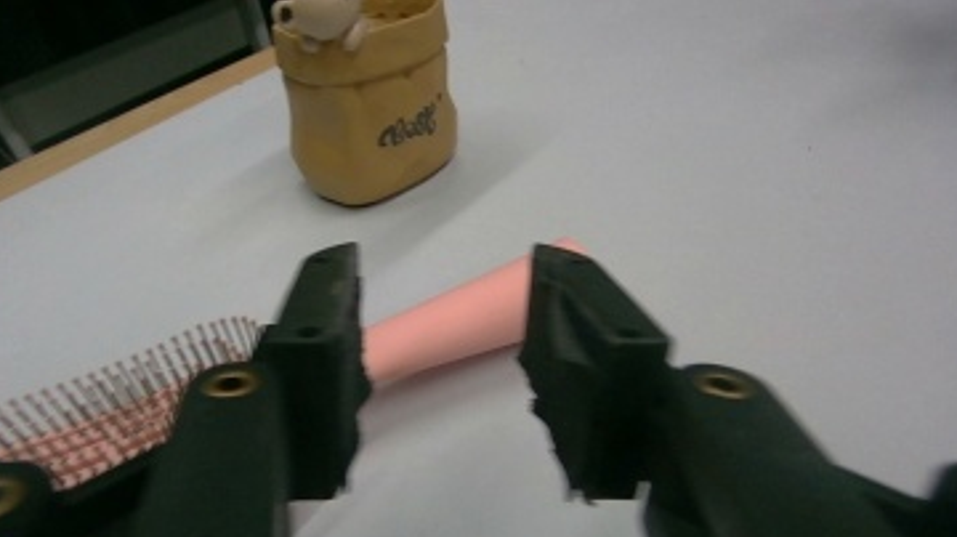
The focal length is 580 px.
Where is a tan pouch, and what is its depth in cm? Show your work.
Location: (373, 112)
Edges: (291, 113), (445, 88)
Apparent size = sqrt((445 - 291)**2 + (113 - 88)**2) = 156 px
Physical size ~ 7.2 cm
Distance = focal length * physical size / apparent size = 580 * 7.2 / 156 = 26.8 cm
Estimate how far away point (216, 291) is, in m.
0.25
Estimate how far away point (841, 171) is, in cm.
25.2
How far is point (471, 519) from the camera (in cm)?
16.1
